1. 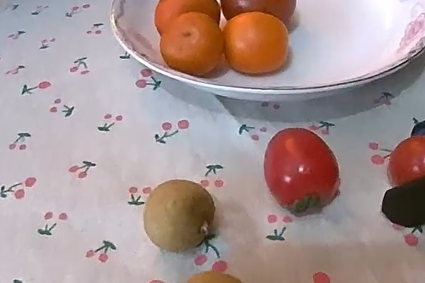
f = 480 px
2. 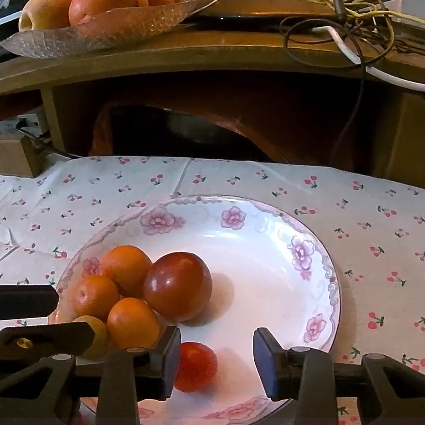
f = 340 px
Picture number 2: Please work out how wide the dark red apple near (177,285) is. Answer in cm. approximately 4.2 cm
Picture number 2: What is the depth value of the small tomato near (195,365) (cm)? approximately 17.1 cm
